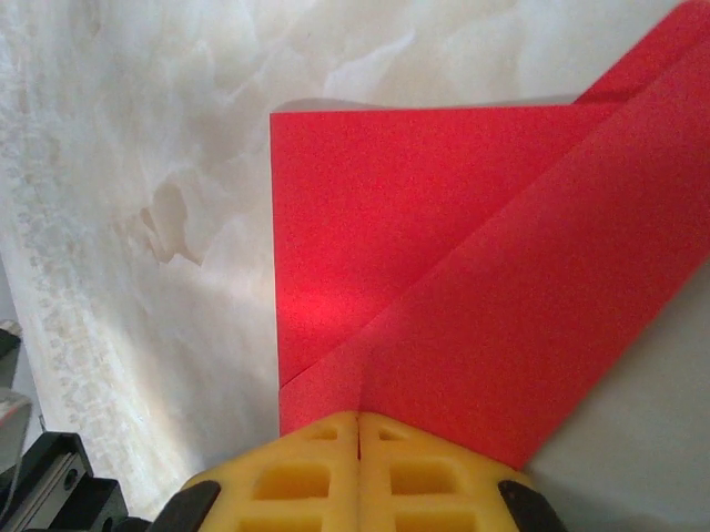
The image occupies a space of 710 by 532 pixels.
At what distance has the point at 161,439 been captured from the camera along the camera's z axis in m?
0.207

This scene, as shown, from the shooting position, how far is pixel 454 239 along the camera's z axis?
0.067 metres

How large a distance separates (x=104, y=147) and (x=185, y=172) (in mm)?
73

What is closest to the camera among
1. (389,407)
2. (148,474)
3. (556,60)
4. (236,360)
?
(556,60)

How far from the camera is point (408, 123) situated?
0.226 ft

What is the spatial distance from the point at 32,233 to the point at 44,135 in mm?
128

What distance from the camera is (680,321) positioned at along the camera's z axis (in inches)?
1.95

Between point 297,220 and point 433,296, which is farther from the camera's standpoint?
point 297,220

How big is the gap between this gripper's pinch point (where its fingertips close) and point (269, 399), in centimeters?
3.8

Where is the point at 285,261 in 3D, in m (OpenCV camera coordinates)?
(-0.016, -0.002, 0.100)

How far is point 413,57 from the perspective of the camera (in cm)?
6.7

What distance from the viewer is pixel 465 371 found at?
2.80 inches

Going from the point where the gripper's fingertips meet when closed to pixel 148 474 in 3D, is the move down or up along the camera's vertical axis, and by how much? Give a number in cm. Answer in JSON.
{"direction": "down", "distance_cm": 7.9}

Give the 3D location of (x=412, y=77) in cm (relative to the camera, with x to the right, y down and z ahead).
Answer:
(0.9, -3.0, 6.8)

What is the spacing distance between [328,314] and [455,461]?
0.125ft

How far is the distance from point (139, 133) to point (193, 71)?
46 millimetres

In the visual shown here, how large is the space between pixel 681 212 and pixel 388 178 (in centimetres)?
4.1

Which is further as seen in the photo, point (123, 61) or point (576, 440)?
point (123, 61)

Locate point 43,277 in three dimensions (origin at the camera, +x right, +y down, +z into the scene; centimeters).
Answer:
(-24.6, 0.5, 34.1)

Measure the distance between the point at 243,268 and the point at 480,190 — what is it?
7.3 cm

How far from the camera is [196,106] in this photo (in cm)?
11.6

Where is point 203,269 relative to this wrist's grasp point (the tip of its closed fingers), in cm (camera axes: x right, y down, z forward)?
(-4.7, -3.6, 4.1)

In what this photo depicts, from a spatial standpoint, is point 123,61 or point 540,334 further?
point 123,61

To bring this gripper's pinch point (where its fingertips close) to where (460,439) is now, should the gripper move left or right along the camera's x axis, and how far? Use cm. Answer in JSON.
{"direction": "right", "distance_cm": 1.8}

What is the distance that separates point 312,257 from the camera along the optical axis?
9.2cm

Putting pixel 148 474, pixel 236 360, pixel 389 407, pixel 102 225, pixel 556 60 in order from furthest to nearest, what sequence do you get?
pixel 148 474
pixel 102 225
pixel 236 360
pixel 389 407
pixel 556 60

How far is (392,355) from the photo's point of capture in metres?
0.082
